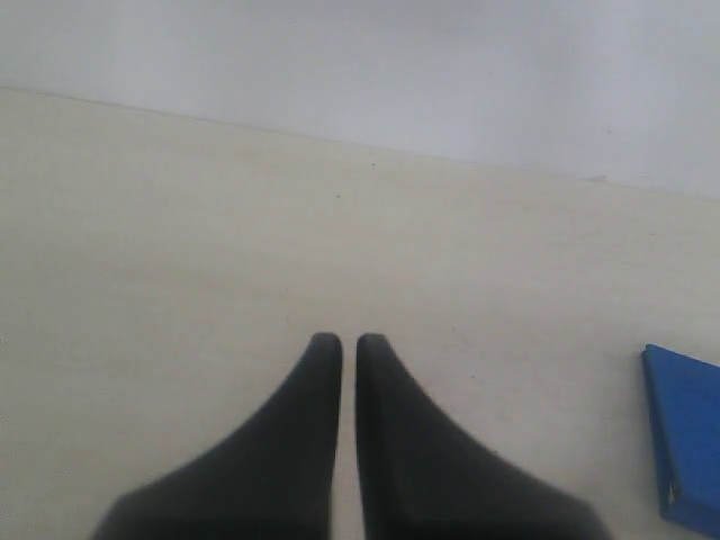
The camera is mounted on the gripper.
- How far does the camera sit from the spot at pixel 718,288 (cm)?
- 51.4 centimetres.
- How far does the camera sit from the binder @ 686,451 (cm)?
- 32.4 centimetres.
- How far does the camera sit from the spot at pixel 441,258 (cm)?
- 48.0 centimetres.
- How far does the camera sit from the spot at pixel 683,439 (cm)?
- 33.3 centimetres.
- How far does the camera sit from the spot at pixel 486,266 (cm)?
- 48.2 centimetres.
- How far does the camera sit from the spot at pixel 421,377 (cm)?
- 36.0 centimetres.
